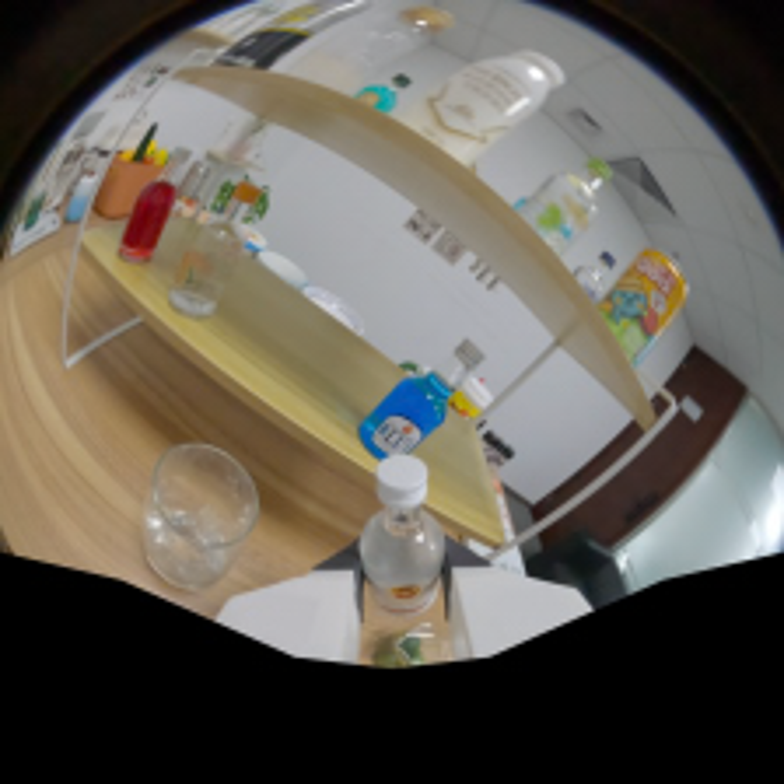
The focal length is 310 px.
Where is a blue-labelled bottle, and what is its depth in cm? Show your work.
Position in the image: (407, 421)
Opposite edges: (371, 452), (475, 348)
Size in pixels = sqrt((475 - 371)^2 + (452 - 348)^2) = 147 px
Real size ≈ 9.7 cm
Depth = focal length * real size / size in pixels = 310 * 9.7 / 147 = 20.5 cm
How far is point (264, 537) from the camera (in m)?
0.262
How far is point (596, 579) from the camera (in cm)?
138.8
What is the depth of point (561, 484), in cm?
262.1
